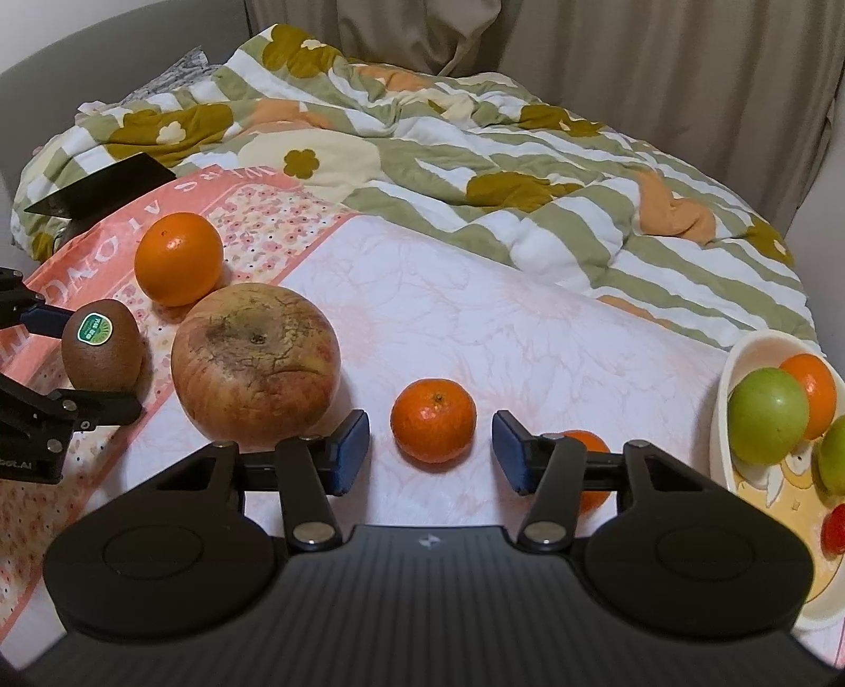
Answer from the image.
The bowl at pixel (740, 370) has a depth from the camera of 18.3 centimeters.
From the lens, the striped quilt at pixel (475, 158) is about 69.4 centimeters away.
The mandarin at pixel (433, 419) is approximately 3.5 centimeters in width.
